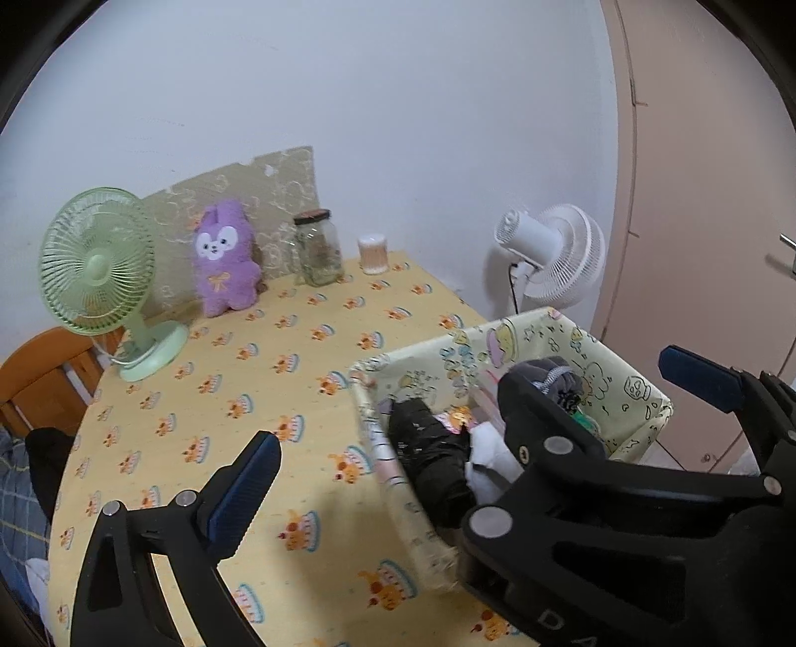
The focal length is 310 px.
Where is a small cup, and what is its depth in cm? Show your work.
Location: (374, 261)
Edges: (371, 234), (375, 274)
Apparent size = sqrt((375 - 371)^2 + (274 - 234)^2) = 40 px
True size ≈ 8.1 cm
Distance = focal length * true size / apparent size = 310 * 8.1 / 40 = 62.8 cm
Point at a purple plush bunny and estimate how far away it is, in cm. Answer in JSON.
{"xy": [228, 274], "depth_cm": 49.7}
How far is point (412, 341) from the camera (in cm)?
40.7
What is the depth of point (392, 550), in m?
0.196
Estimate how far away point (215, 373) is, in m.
0.384
